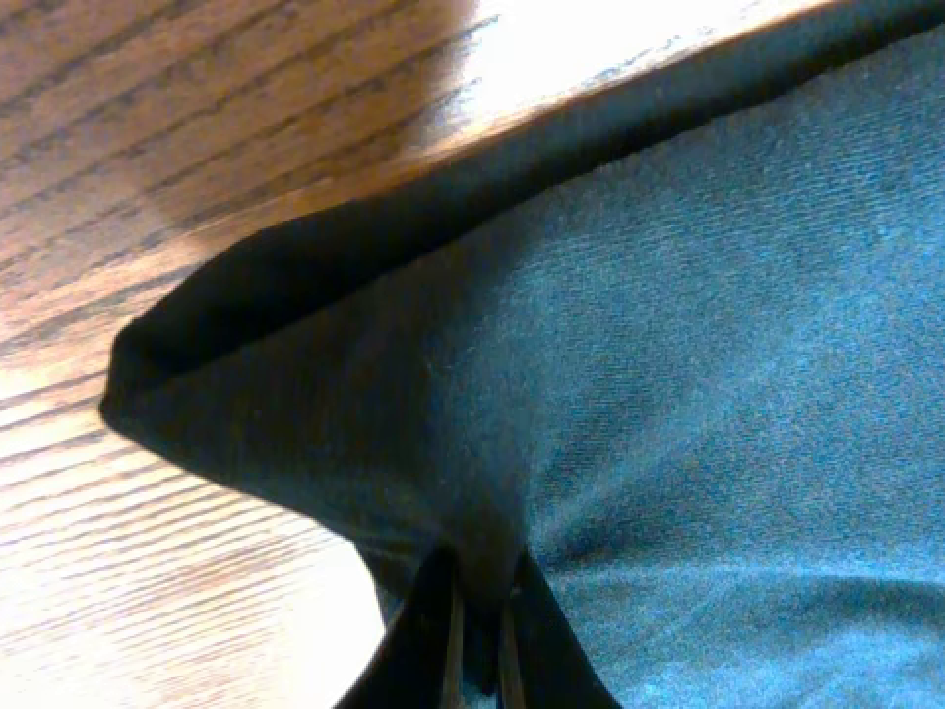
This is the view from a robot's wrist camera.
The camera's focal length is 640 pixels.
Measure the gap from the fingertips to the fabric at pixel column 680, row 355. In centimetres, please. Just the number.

4.9

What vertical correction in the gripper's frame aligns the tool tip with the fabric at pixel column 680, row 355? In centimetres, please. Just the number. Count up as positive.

2.5

